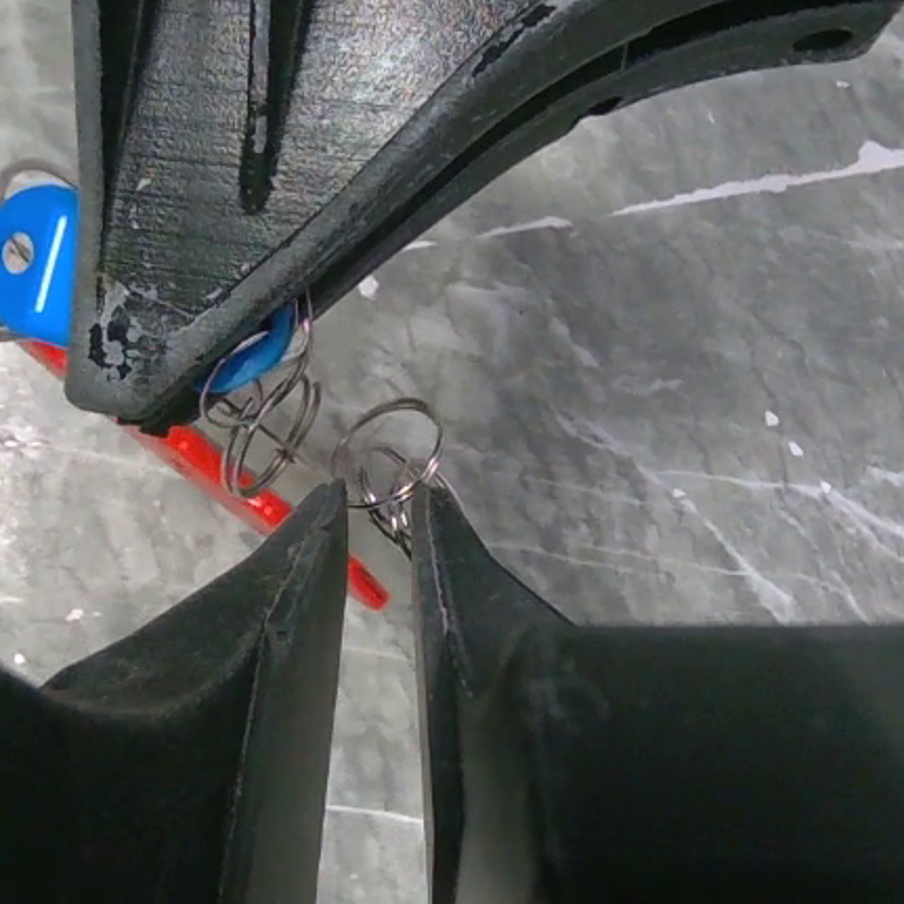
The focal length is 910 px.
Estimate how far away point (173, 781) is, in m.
0.049
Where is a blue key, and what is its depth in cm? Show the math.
Position in the image: (24, 248)
Endpoints: (22, 337), (28, 188)
Apparent span = √((28 − 22)² + (337 − 188)²) = 149 px
True span ≈ 2.1 cm
Distance = focal length × true span ÷ apparent span = 910 × 2.1 ÷ 149 = 12.8 cm
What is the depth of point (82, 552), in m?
0.241
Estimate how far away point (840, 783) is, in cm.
3.1
